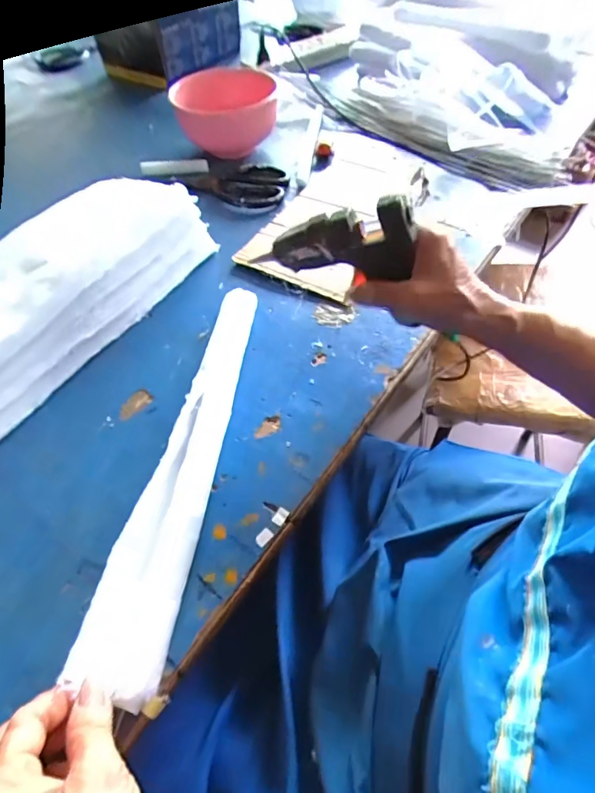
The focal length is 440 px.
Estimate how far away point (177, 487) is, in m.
0.327
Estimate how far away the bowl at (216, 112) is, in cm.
61.4
